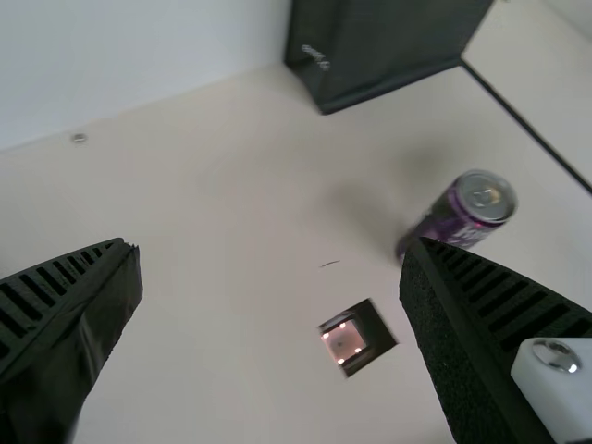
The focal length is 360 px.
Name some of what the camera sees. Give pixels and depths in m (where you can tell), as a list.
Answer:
- scanner window (360, 336)
- can (454, 220): 0.329 m

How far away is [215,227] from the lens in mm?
435

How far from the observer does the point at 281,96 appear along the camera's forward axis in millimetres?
541

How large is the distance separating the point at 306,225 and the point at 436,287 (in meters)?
0.36

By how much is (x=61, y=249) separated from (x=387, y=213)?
391 mm

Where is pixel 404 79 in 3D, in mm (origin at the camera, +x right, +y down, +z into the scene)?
(173, -219, 573)

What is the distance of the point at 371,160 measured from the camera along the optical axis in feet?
1.67

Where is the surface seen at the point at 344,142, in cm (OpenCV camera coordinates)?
(6.9, -10.5, 51.6)

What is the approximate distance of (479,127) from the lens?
563 millimetres

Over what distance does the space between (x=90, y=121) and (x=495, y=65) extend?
0.66 meters

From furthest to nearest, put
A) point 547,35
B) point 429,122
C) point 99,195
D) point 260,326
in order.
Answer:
point 547,35 > point 429,122 > point 99,195 > point 260,326

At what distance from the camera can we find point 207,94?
0.53m

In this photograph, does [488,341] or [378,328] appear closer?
[488,341]

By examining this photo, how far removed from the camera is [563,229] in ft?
1.62

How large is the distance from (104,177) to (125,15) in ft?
0.61

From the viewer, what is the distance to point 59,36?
37.4 centimetres

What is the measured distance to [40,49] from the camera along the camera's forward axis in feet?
1.23

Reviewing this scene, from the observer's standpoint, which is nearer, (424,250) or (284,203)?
(424,250)
